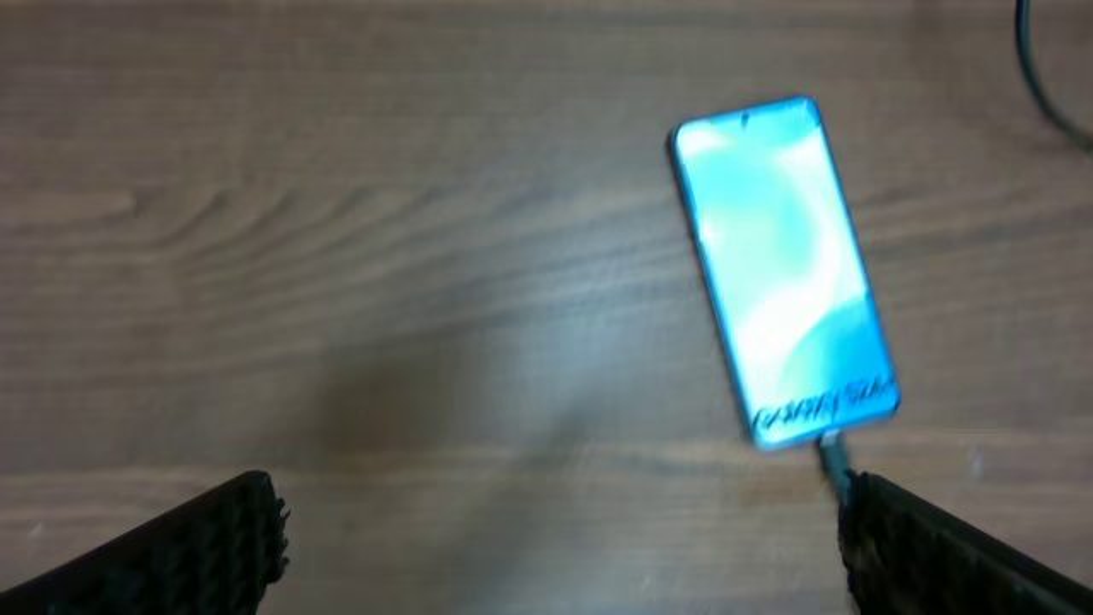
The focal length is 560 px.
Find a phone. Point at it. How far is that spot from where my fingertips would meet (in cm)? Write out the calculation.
Where the fingertips would meet: at (542, 505), depth ≈ 9.5 cm
Phone: at (788, 281), depth ≈ 26.0 cm
Ahead = object depth - fingertip depth = 26.0 - 9.5 = 16.5 cm
Right of the fingertips ≈ 11.4 cm
Down from the fingertips ≈ -4.7 cm
Total distance = √(ahead² + right² + down²) = √(16.5² + 11.4² + (-4.7)²) = 20.6 cm
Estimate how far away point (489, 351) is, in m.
0.255
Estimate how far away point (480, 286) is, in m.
0.257
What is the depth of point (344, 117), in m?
0.258
